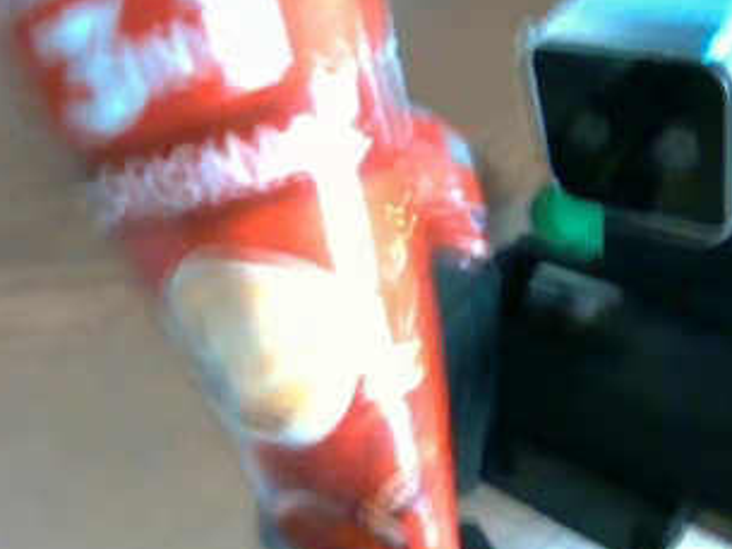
**The spot at pixel [368, 509]: less than 3 cm from camera? Format: JSON**
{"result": false}

**Can you estimate how far the spot at pixel [368, 509] is from the spot at pixel [234, 487] (centimetres)? Format: JSON**
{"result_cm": 37.2}

**From the camera's point of view, is the spot at pixel [234, 487] more than 81 cm away? Format: JSON**
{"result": false}

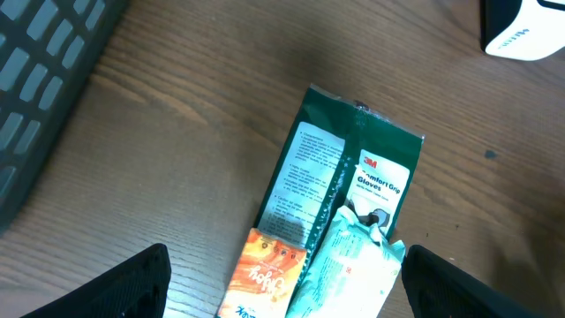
**The spot at pixel [89, 248]: less than 40 cm from camera? Format: JSON**
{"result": true}

**Can you estimate how far the spot at pixel [63, 60] is from the spot at pixel [58, 295] (centimetres)? Format: JSON**
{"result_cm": 19.3}

**From the camera's point of view, is the spot at pixel [58, 295] more than 40 cm away? Format: JSON**
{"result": false}

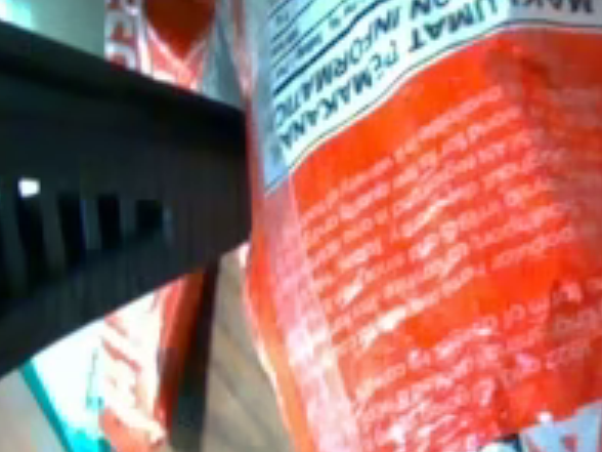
**The spot at pixel [529, 146]: less than 20 cm from camera? Format: JSON**
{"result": true}

**Can you estimate how far the spot at pixel [311, 26] is from the spot at pixel [563, 53] (centimetres)? Format: JSON**
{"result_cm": 2.9}

**From the camera's point of view, is the spot at pixel [446, 127] more than 20 cm away? Format: JSON**
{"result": false}

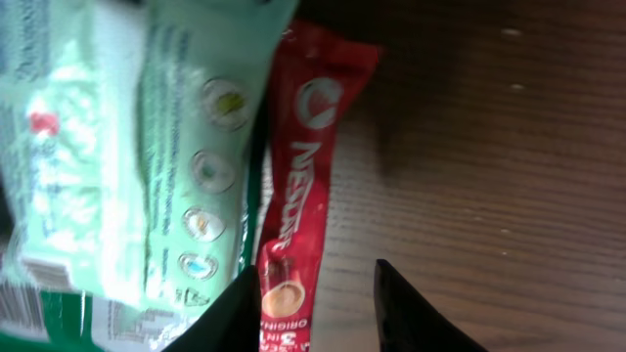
**The spot at pixel [556, 83]: less than 6 cm from camera? Format: JSON**
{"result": false}

**Can you estimate how far the spot at pixel [426, 81] is from the spot at pixel [573, 33] (centimetres)? Format: JSON**
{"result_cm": 4.7}

**From the camera's point of view, is the spot at pixel [426, 81] more than 5 cm away? Format: JSON**
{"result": true}

